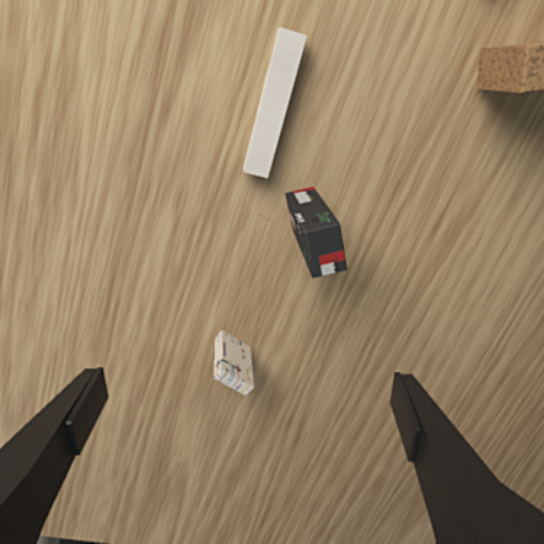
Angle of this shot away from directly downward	27 degrees
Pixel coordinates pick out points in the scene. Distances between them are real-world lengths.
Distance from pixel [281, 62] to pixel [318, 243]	12.1 cm
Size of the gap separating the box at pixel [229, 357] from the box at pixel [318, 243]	10.5 cm
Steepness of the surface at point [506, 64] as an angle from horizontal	90 degrees
